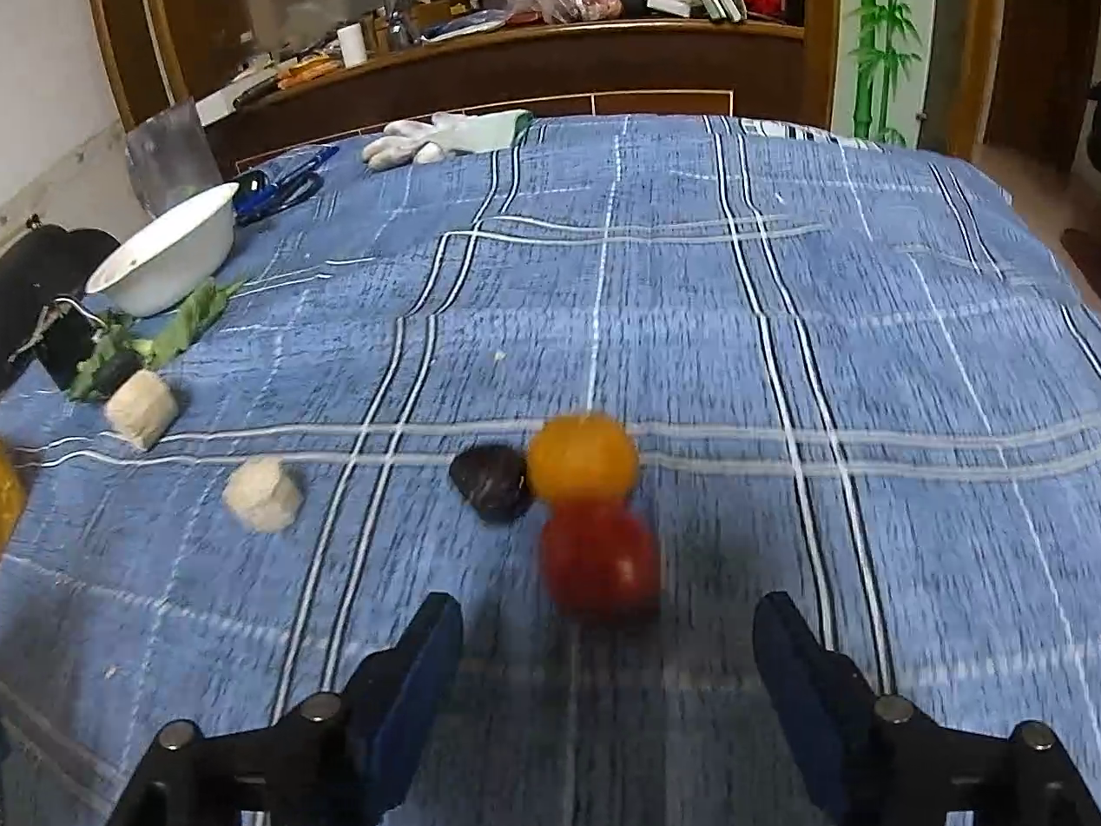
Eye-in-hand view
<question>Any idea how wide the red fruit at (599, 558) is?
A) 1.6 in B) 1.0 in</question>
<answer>B</answer>
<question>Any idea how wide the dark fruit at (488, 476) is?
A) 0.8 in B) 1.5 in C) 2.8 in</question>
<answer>A</answer>
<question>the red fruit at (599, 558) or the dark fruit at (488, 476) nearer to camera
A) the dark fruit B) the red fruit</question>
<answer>B</answer>
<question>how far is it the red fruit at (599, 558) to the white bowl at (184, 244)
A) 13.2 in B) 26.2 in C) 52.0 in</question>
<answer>A</answer>
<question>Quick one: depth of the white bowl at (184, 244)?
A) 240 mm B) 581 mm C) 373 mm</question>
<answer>A</answer>
